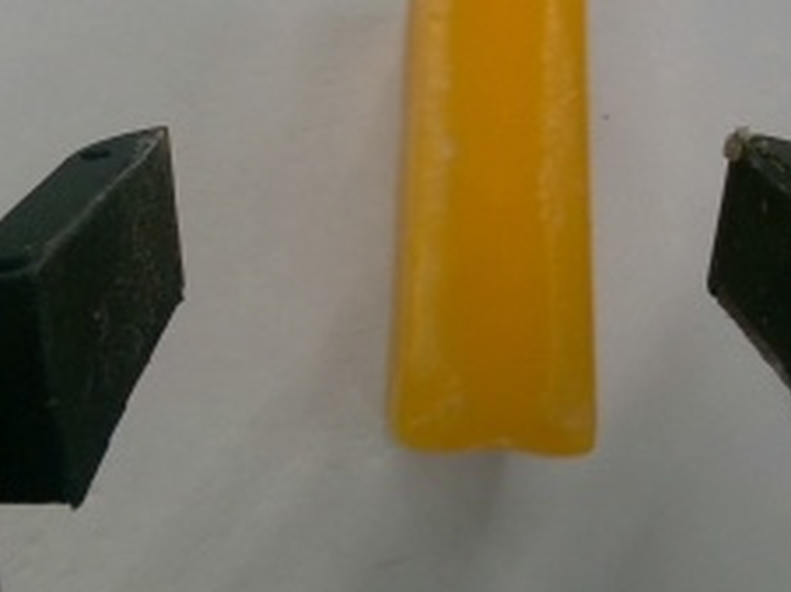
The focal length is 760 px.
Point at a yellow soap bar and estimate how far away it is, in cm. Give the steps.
Location: (495, 310)
Endpoints: (407, 141), (586, 141)
Span in the image = 586 - 407 = 179 px
True span ~ 2.9 cm
Distance = focal length * true span / span in the image = 760 * 2.9 / 179 = 12.3 cm
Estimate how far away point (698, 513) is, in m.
0.172
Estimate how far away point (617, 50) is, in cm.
20.2
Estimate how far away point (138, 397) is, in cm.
17.4
